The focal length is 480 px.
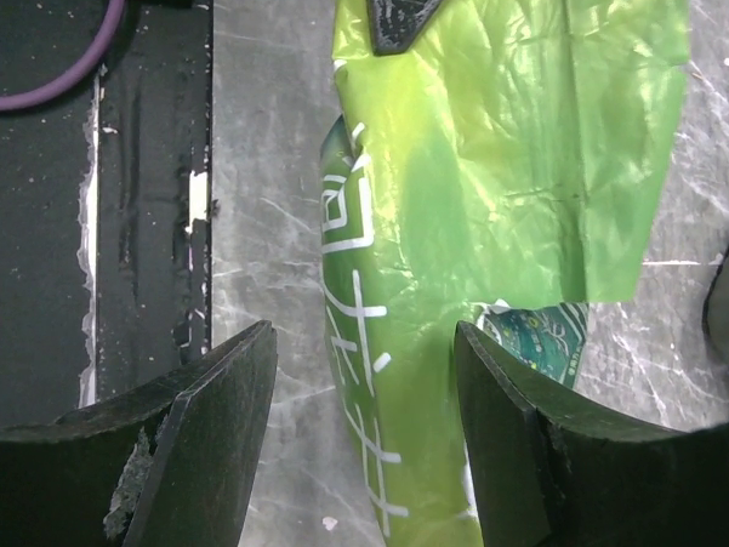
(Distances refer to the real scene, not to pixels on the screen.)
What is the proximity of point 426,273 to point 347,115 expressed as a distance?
6.2 cm

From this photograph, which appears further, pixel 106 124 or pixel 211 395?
pixel 106 124

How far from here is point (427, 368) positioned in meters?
0.161

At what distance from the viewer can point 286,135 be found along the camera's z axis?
1.024 ft

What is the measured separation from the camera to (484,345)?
0.119m

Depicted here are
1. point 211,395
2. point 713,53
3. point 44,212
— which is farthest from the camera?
point 713,53

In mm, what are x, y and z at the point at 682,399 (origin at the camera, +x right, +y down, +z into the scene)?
(265, 105, 385)

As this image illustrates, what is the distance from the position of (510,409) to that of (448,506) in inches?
3.82

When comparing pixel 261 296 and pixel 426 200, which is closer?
pixel 426 200

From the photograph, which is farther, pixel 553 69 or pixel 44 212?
pixel 44 212

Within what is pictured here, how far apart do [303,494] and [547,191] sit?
24.5 centimetres

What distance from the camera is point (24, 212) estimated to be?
0.888 ft

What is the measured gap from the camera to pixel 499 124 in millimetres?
167

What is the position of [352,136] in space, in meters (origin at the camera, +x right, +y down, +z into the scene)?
(-0.004, -0.047, 0.165)

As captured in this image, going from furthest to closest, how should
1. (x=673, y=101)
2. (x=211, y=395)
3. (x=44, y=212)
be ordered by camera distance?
(x=44, y=212)
(x=673, y=101)
(x=211, y=395)

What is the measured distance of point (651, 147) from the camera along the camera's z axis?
151 millimetres

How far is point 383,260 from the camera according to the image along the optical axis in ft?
0.518

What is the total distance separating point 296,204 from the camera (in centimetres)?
31.2

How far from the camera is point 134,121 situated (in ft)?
0.946

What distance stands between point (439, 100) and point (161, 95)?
19.9 cm

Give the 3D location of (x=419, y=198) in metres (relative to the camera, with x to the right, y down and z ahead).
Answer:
(0.019, -0.026, 0.163)

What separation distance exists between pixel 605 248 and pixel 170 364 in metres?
0.246
